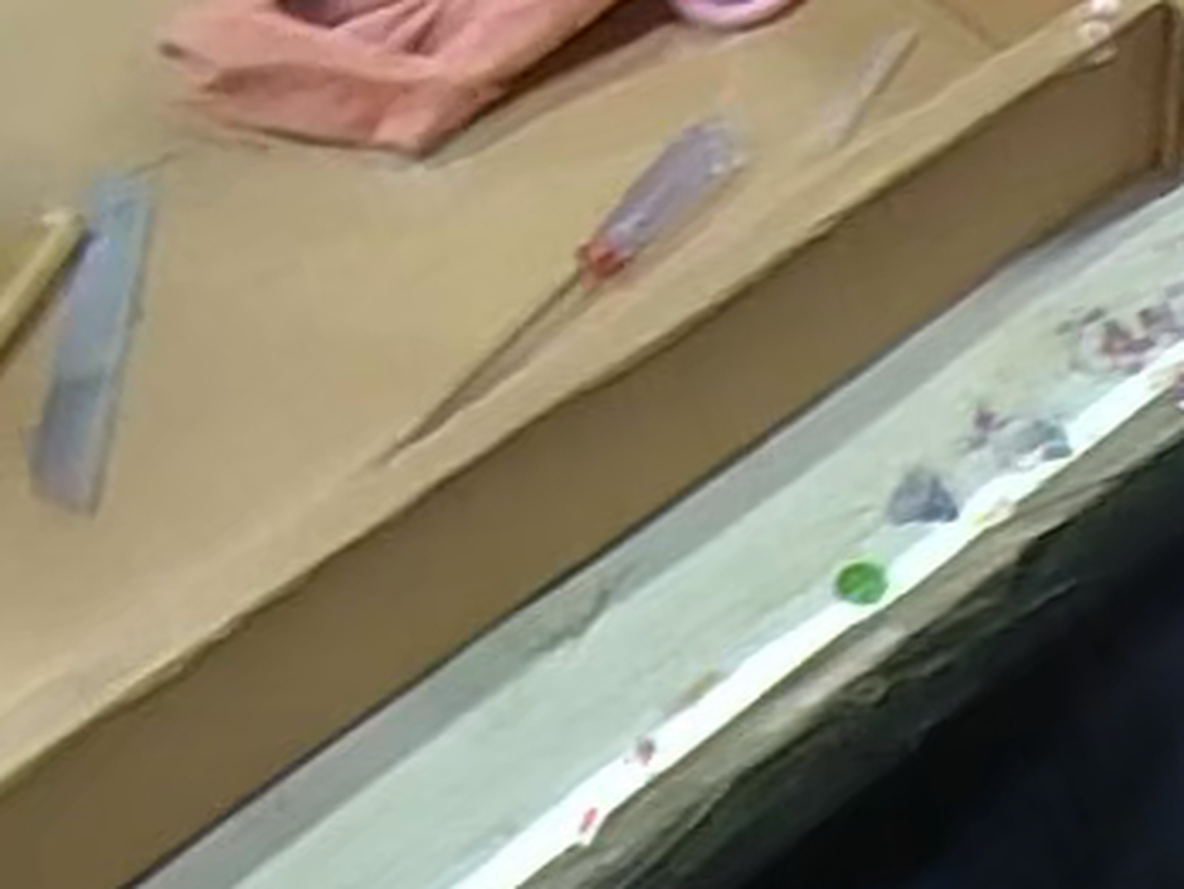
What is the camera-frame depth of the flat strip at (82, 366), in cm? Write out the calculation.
Edges: (124, 177), (57, 506)
Physical size across the view: about 8.0 cm
Apparent size = sqrt((124 - 57)^2 + (506 - 177)^2) = 336 px
Focal length: about 1890 px
Distance from the camera = focal length * physical size / apparent size = 1890 * 8.0 / 336 = 45.0 cm
